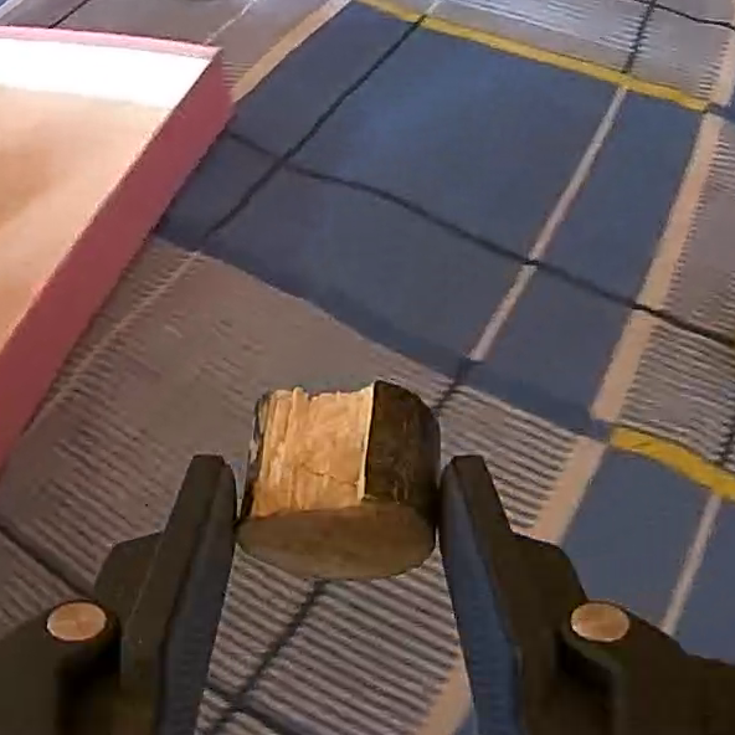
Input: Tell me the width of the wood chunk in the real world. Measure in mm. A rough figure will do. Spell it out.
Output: Thirty millimetres.
